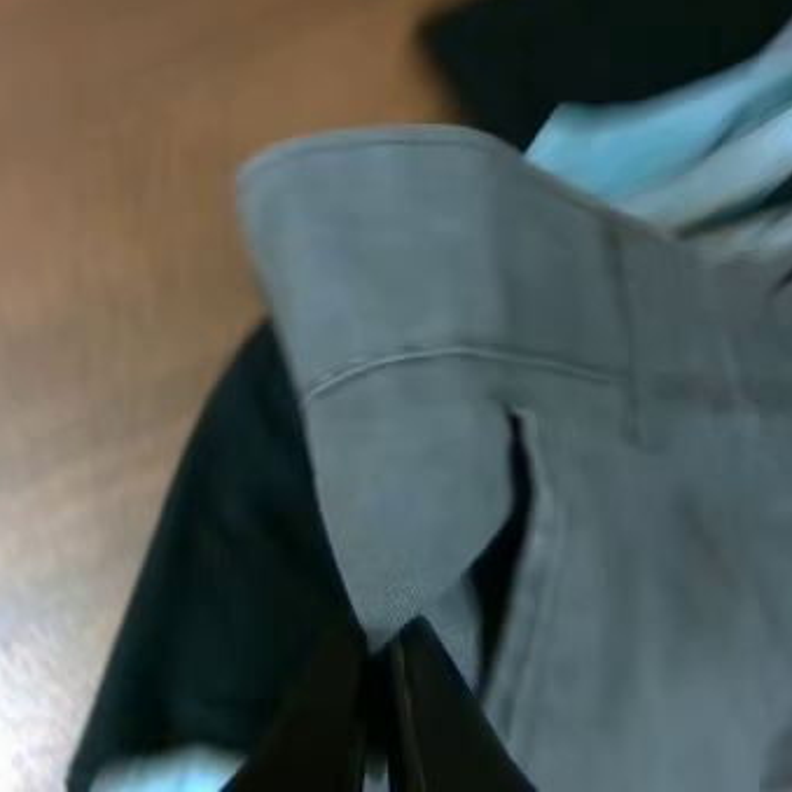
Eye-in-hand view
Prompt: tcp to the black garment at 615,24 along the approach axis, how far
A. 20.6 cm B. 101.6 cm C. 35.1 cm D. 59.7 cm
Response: A

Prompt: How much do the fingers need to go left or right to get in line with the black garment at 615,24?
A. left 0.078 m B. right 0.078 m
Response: B

